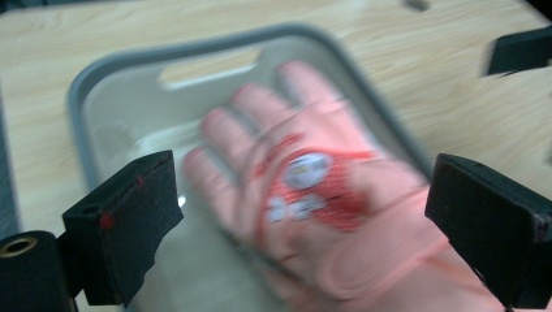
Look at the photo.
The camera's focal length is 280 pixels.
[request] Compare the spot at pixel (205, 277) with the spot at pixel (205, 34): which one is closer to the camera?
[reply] The spot at pixel (205, 277).
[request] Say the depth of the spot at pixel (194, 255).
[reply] 214 millimetres.
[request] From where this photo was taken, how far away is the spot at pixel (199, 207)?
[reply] 232 millimetres.
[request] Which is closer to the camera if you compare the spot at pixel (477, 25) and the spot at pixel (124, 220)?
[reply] The spot at pixel (124, 220).
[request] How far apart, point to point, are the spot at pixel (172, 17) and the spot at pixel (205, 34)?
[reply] 46 millimetres.
